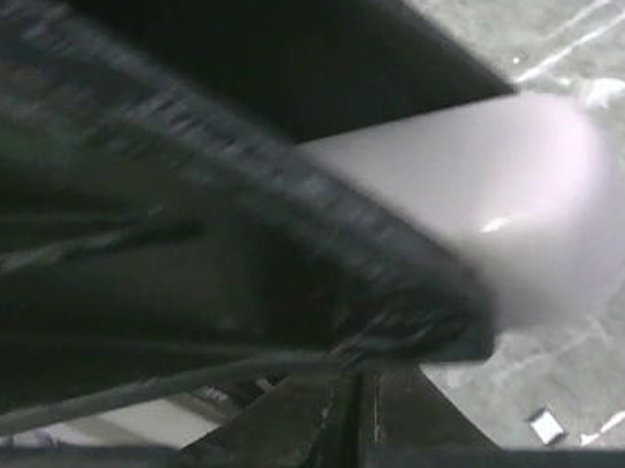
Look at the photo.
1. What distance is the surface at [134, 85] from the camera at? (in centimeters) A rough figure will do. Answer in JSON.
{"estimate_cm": 6}
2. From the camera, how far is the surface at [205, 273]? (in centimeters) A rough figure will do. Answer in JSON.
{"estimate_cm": 8}
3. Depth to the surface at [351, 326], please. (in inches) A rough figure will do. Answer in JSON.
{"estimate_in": 3}
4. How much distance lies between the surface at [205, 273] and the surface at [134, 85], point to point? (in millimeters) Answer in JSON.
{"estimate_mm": 22}
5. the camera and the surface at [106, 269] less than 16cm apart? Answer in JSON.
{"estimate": true}
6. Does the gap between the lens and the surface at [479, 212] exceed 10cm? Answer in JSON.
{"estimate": false}
